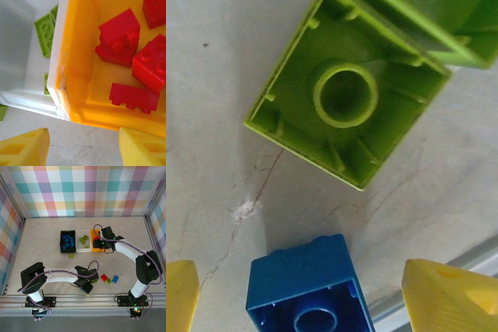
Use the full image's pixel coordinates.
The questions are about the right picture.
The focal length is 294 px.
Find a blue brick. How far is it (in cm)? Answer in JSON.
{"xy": [303, 279], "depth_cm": 8.3}
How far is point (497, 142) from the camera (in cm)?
8.9
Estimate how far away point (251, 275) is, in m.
0.091
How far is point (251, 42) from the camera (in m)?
0.075
